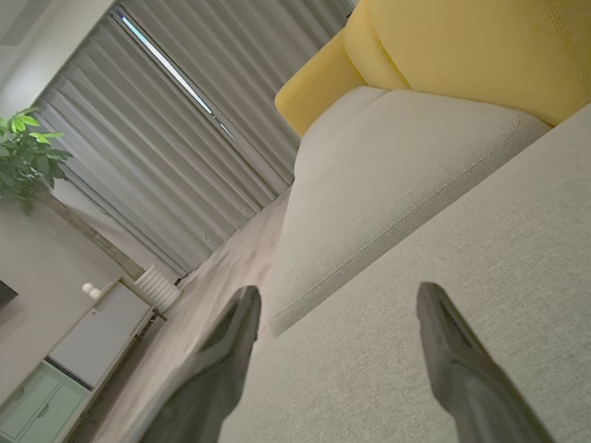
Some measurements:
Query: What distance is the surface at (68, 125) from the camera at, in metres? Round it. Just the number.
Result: 3.8
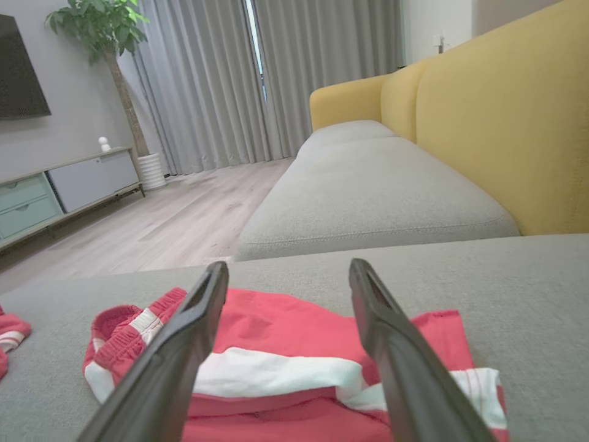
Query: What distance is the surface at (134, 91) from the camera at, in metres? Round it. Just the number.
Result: 3.4
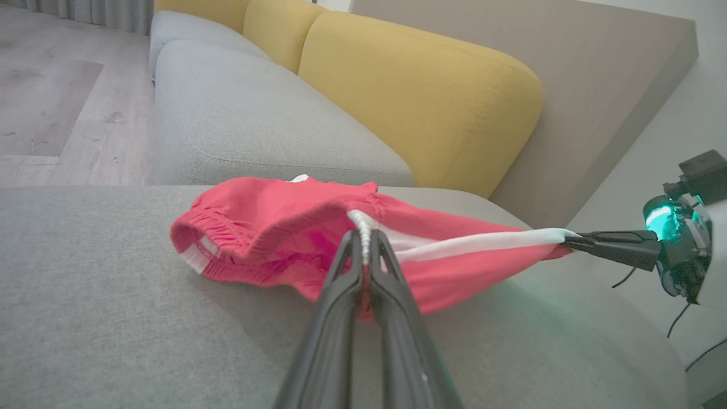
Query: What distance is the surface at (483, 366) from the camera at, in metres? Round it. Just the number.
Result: 0.2
